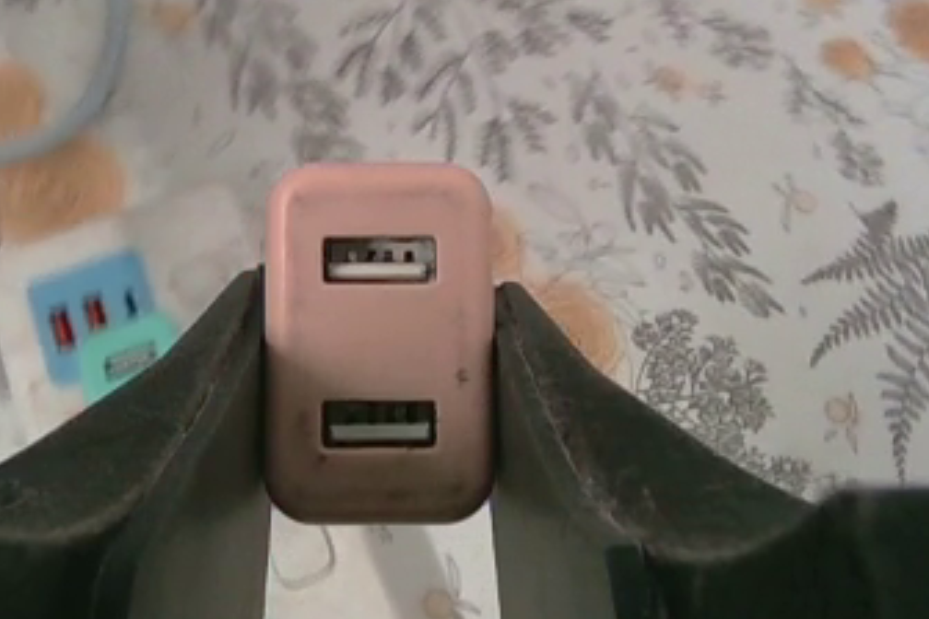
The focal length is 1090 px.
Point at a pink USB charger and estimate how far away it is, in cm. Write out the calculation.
Pixel: (377, 250)
Opposite edges: (380, 164), (380, 520)
Apparent span = 520 - 164 = 356 px
True span ≈ 3.9 cm
Depth = focal length * true span / apparent span = 1090 * 3.9 / 356 = 11.9 cm
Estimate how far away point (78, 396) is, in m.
0.304
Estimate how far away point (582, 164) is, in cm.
38.1
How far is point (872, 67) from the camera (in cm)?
40.6
